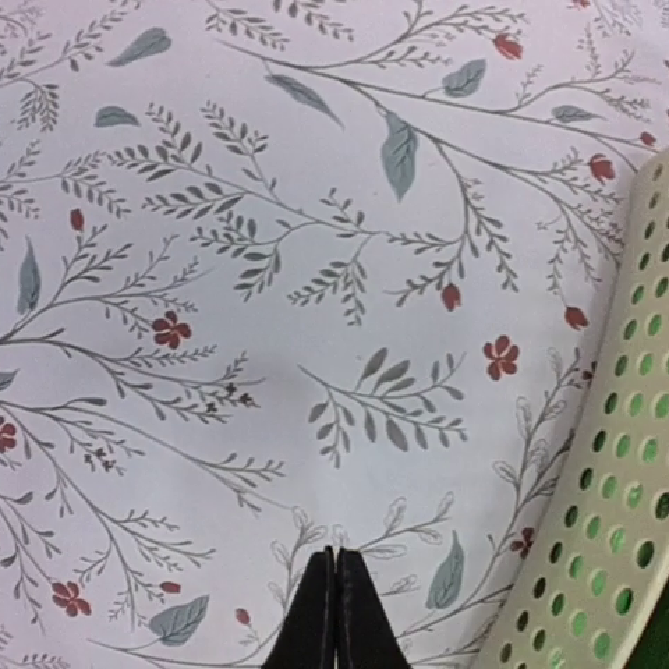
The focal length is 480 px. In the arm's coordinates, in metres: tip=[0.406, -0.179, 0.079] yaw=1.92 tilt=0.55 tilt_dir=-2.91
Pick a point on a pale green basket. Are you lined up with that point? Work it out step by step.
Pale green basket: at (594, 574)
Going straight down, the gripper lands at: (322, 487)
Gap right in the image ≈ 0.084 m
Gap up in the image ≈ -0.024 m
Image right, in the arm's axes = (cos(yaw), sin(yaw)) = (cos(1.92), sin(1.92)) = (-0.342, 0.940)
Image up, in the arm's axes = (-sin(yaw), cos(yaw)) = (-0.940, -0.342)
Move = gap right × image right + gap up × image up = 0.084 × (-0.342, 0.940) + (-0.024) × (-0.940, -0.342) = (-0.006, 0.087) m
New position = tip + move = (0.406, -0.179) + (-0.006, 0.087) = (0.400, -0.092) m
Distance to move = √((-0.006)² + 0.087²) = 0.087 m
Lined up (within 0.02 m)? 0.087 ≥ 0.02, so no
